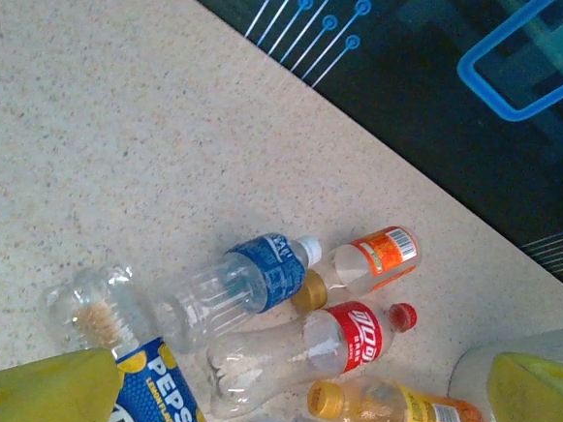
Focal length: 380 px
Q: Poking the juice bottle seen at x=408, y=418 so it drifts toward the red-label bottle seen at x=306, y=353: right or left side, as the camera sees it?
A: right
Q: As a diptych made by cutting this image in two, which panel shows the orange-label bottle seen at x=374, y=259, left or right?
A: right
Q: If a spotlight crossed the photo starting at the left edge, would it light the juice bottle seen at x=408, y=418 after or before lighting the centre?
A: after
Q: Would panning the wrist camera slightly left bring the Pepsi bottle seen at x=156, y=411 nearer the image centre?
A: yes
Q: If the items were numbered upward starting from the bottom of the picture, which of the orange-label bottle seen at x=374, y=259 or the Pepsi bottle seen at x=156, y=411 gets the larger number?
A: the orange-label bottle
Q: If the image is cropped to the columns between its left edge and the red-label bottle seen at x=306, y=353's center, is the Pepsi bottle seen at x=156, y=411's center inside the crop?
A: yes
